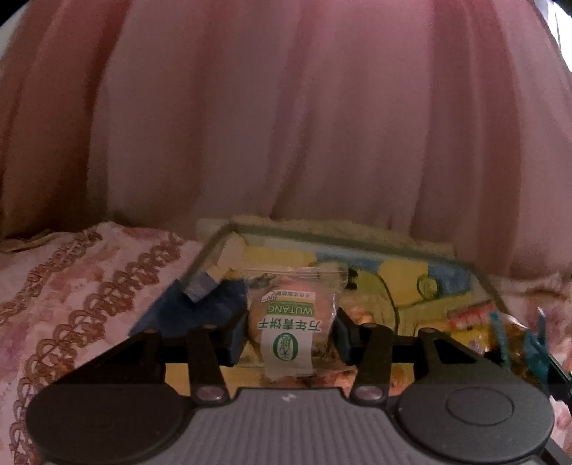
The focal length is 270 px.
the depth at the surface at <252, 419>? ~4.8 cm
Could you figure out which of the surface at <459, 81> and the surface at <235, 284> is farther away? the surface at <459, 81>
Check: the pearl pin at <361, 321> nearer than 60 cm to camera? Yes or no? not visible
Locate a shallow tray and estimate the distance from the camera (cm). <407, 283>, 30.9 cm
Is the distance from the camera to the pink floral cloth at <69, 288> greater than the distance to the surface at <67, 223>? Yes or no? no
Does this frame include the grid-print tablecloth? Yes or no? no
